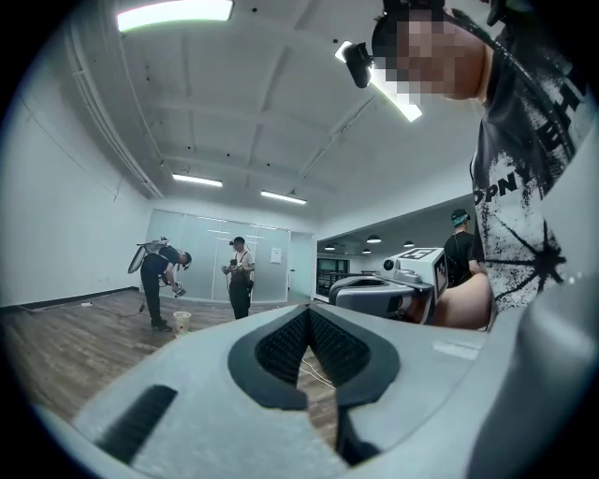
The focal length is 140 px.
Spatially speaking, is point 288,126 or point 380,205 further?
point 380,205

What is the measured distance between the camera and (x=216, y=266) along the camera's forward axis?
3696 millimetres

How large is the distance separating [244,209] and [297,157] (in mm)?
2301

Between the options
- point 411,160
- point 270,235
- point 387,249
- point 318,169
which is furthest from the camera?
point 387,249

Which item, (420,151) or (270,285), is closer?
(420,151)

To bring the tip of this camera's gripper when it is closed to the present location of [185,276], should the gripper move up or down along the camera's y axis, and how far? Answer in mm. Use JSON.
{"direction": "down", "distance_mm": 1050}

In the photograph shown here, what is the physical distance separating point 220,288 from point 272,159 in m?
3.895

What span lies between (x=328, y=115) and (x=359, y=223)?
273.7 centimetres

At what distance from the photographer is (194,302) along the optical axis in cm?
305.5

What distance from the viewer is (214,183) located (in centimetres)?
291.0

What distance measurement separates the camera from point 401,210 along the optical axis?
9.046ft

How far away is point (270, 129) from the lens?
2563 millimetres

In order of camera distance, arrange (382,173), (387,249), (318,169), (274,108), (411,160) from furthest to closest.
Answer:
(387,249), (318,169), (382,173), (411,160), (274,108)

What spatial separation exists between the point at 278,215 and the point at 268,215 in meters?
0.363

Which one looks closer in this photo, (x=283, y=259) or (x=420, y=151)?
(x=420, y=151)

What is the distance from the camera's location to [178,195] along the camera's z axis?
341.0 cm

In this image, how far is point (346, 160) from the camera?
3.348 meters

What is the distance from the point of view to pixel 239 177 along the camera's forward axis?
12.846ft

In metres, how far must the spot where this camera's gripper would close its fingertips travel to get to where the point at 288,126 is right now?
3.386

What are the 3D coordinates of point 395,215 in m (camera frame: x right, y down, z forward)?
(2.092, -0.494, 2.880)

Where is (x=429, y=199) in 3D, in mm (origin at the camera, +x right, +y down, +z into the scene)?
(2487, -746, 2214)

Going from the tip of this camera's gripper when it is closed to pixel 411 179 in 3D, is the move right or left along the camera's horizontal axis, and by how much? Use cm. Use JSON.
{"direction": "right", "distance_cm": 232.8}

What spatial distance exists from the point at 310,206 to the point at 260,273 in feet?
10.197

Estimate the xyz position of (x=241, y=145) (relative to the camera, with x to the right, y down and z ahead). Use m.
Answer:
(-1.490, -2.232, 2.925)

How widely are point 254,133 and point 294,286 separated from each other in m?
4.691

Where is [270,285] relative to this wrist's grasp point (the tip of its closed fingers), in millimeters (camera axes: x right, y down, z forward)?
(-1066, 1488, 4180)

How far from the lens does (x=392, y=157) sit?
110.95 inches
